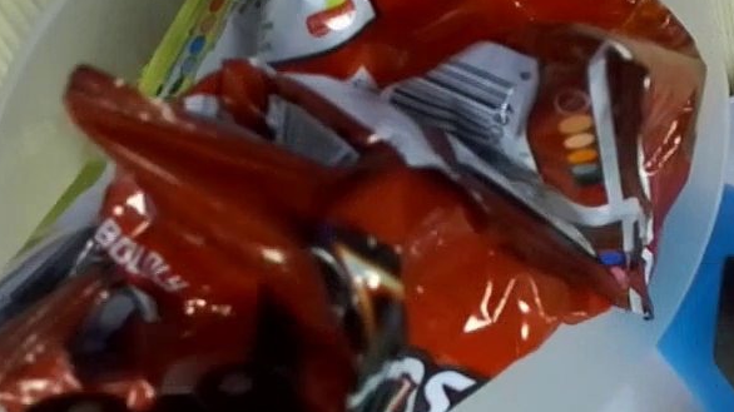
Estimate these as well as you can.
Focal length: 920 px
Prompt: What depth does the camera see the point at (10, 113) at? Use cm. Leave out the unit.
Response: 21.5

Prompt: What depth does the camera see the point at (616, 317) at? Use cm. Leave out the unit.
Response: 39.2

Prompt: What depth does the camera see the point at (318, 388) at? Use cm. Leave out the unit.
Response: 13.0

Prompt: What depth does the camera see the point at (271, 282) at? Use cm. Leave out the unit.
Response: 13.3

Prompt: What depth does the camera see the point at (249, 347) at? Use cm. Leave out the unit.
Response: 13.4

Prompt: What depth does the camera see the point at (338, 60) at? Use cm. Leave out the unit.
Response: 15.9

